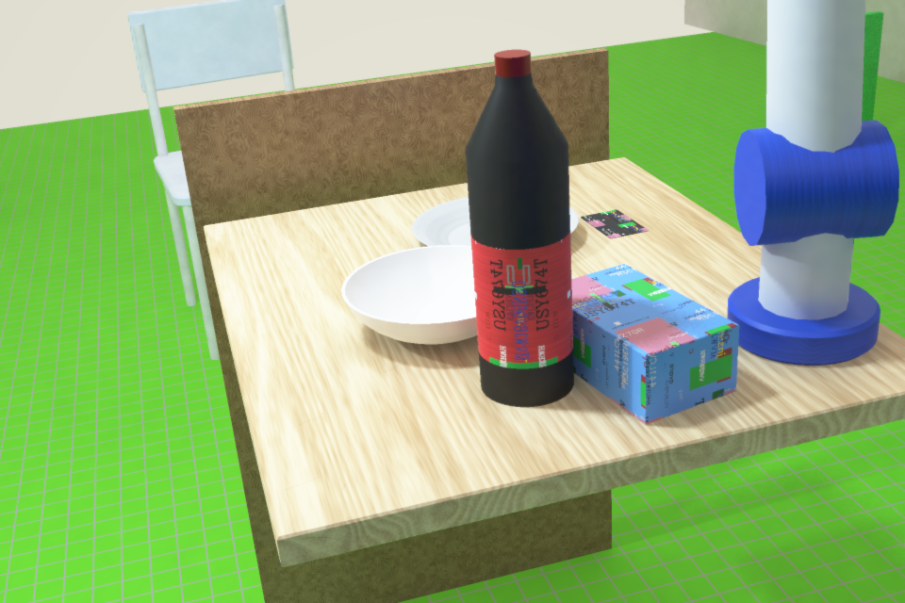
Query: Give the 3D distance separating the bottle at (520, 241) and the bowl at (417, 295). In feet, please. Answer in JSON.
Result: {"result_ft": 1.0}
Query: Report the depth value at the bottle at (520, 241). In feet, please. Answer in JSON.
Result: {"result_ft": 2.9}
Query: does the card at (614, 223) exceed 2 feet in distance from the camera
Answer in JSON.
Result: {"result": true}
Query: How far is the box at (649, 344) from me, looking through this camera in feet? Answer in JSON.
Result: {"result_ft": 3.0}
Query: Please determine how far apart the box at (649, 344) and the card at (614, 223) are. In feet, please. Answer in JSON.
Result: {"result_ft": 1.5}
